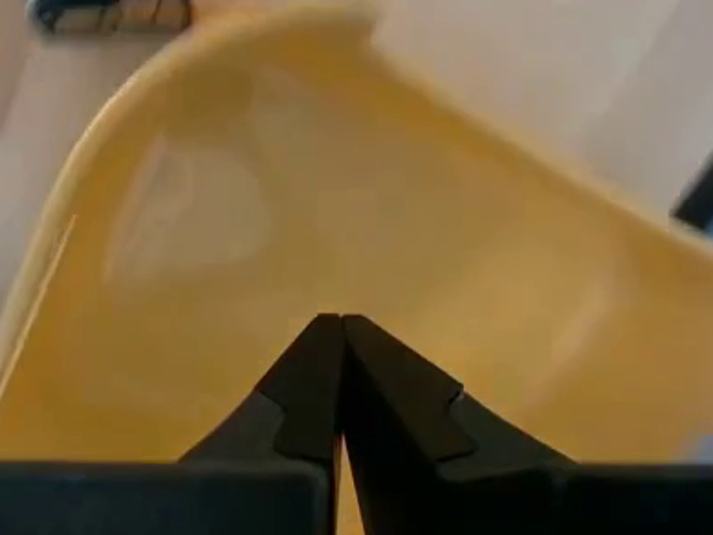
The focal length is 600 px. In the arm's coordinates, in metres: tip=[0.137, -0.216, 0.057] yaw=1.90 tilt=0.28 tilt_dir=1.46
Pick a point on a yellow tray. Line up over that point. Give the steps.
Yellow tray: at (250, 220)
Going straight down, the gripper lands at: (265, 200)
Error right in the picture: about -0.005 m
Error up in the picture: about -0.006 m
Picture right, in the arm's axes = (cos(yaw), sin(yaw)) = (cos(1.90), sin(1.90)) = (-0.323, 0.946)
Picture up, in the arm's axes = (-sin(yaw), cos(yaw)) = (-0.946, -0.323)
Move = error right * picture right + error up * picture up = -0.005 * (-0.323, 0.946) + (-0.006) * (-0.946, -0.323) = (0.007, -0.003) m
Goal = tip + move = (0.137, -0.216) + (0.007, -0.003) = (0.144, -0.219) m
Length of the move = sqrt(0.007^2 + (-0.003)^2) = 0.008 m
Lined up before moving (within 0.02 m)? 0.008 < 0.02, so yes
